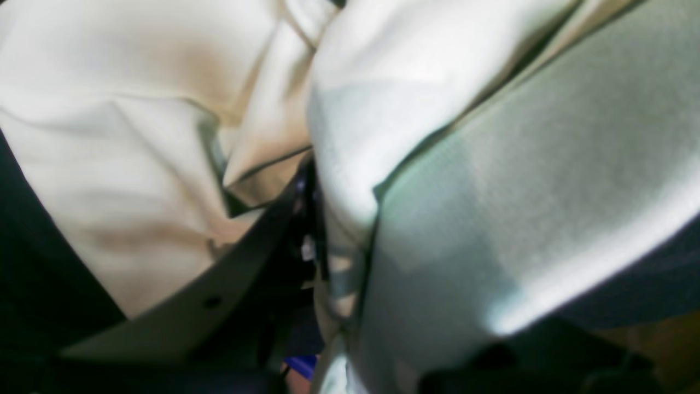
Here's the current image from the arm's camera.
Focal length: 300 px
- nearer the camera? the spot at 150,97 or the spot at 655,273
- Of the spot at 150,97 and the spot at 655,273, nearest the camera position is the spot at 150,97.
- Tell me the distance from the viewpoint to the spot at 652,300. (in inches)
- The depth at the spot at 652,300 is 7.2 in.
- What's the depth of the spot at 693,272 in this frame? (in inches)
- The spot at 693,272 has a depth from the camera of 6.9 in.
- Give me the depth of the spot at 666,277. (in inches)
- The distance from the camera to the spot at 666,277 is 7.0 in.
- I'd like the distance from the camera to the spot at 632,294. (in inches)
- The depth of the spot at 632,294 is 7.0 in.
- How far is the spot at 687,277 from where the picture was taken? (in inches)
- The depth of the spot at 687,277 is 7.0 in.
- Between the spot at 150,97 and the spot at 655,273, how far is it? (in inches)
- The spot at 655,273 and the spot at 150,97 are 11.3 in apart.
